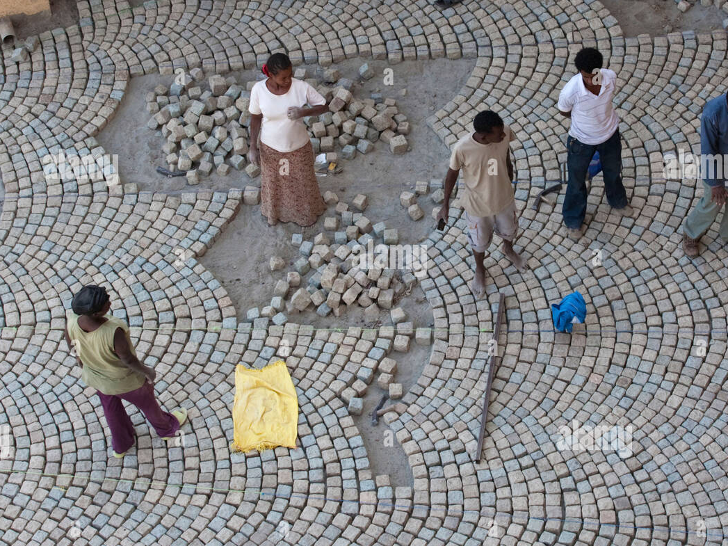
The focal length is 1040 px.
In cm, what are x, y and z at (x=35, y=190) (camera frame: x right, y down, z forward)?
(-303, -76, 972)

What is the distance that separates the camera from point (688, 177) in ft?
30.3

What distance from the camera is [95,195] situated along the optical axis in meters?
9.67

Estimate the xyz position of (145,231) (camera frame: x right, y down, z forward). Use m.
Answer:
(-1.95, -0.37, 9.35)

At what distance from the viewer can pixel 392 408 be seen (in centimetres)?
798

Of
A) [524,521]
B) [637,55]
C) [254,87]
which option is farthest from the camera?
[637,55]

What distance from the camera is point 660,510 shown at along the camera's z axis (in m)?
7.15

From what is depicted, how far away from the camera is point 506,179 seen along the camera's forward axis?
26.3 ft

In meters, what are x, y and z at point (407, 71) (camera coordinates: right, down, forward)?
(0.43, -2.03, 10.50)

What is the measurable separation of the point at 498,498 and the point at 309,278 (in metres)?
2.63

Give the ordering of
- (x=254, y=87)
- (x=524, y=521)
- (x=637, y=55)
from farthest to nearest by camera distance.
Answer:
(x=637, y=55) → (x=254, y=87) → (x=524, y=521)

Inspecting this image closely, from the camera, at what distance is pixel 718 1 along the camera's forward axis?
10.6m

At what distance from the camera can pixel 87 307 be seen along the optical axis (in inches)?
264

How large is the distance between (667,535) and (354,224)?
3.82 m

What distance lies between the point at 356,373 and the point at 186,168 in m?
2.91

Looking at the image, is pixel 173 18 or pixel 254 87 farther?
pixel 173 18

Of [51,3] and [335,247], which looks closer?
[335,247]

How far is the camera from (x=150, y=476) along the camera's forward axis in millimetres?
7656

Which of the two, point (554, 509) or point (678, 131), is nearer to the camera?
point (554, 509)

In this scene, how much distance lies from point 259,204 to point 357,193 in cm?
90

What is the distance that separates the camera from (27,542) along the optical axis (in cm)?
730

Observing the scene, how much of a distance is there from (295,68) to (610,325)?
425cm

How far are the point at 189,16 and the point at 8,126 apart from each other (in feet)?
7.31
